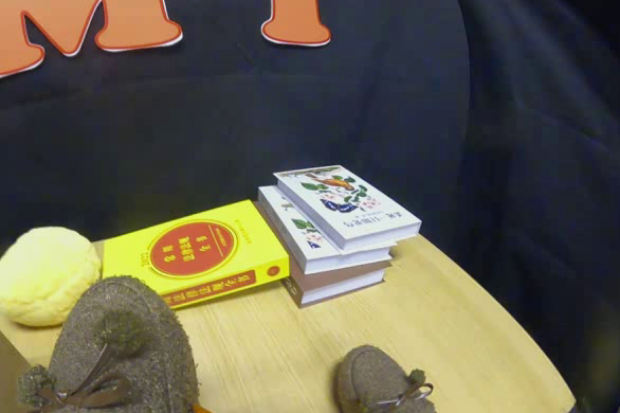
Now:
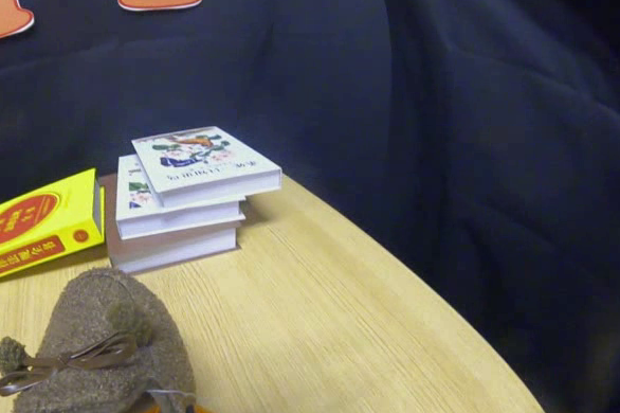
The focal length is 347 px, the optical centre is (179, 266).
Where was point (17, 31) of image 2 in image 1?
[165, 43]
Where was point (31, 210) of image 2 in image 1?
[203, 239]
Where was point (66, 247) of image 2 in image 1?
[257, 280]
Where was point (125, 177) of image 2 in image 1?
[282, 212]
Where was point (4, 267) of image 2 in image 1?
[192, 297]
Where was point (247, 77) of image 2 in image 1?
[357, 118]
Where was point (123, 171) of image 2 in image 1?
[275, 204]
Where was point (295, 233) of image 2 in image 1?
[417, 269]
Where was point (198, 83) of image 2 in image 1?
[320, 120]
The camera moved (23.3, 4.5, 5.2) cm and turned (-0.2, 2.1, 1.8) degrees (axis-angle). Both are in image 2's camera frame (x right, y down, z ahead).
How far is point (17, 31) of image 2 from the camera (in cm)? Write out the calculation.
In image 1: (165, 43)
Lens distortion: too large to triangulate
Estimated depth ≈ 43.6 cm
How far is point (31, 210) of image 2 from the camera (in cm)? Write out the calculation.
In image 1: (203, 239)
Lens distortion: too large to triangulate
Estimated depth ≈ 47.7 cm
